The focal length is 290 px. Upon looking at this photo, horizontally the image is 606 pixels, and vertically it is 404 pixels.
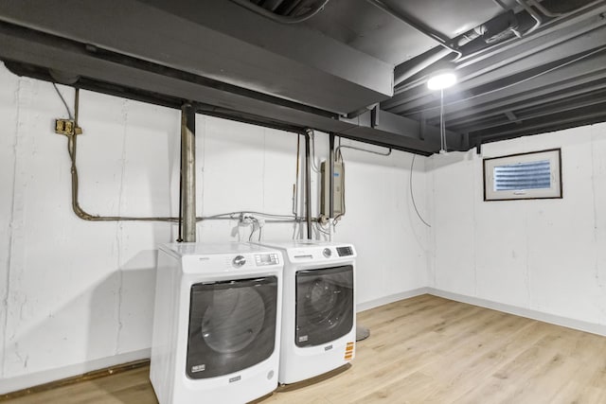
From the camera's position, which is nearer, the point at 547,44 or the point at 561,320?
the point at 547,44

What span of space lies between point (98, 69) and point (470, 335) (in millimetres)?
3736

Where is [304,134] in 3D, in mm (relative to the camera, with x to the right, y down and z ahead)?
(15, -731, 3115)

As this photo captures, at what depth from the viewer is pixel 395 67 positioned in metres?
2.23

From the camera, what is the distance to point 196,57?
1652mm

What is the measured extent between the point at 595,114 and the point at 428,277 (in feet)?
8.87

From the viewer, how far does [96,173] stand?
207 cm

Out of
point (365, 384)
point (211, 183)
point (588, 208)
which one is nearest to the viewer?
point (365, 384)

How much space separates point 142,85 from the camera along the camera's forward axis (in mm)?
2016

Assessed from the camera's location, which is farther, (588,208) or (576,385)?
(588,208)

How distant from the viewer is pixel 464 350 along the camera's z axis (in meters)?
2.47

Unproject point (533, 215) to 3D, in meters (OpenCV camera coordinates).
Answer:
(2.73, 0.16, 3.39)

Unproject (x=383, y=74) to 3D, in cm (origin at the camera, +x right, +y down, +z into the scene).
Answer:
(58, -93, 208)

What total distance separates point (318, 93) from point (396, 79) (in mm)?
637

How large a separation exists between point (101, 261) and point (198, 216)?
743 millimetres

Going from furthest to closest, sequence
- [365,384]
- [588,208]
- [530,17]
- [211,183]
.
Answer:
[588,208] → [211,183] → [365,384] → [530,17]

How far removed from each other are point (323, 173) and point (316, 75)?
1467 mm

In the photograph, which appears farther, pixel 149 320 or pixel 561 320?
pixel 561 320

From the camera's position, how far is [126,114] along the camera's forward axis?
2.20m

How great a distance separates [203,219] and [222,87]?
1090 mm

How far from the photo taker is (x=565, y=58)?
205 centimetres

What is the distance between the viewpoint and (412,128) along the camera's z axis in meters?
3.33

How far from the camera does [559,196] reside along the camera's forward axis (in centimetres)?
321
